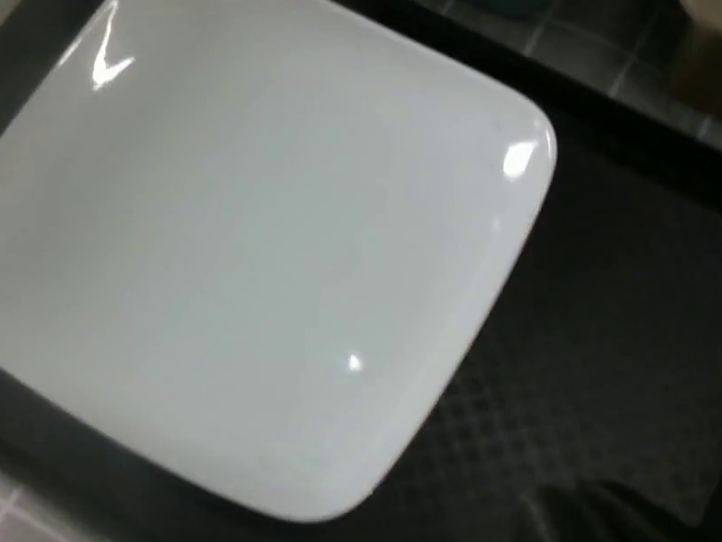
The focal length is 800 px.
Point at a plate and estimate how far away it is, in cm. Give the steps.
Location: (227, 268)
Edges: (30, 98), (464, 354)
Span in the image = √((464 - 30)² + (354 - 98)²) = 504 px
True span ≈ 24.3 cm
Distance = focal length · true span / span in the image = 800 · 24.3 / 504 = 38.6 cm
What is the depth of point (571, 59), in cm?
41.9
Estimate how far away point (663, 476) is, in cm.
35.7
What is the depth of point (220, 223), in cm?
39.6
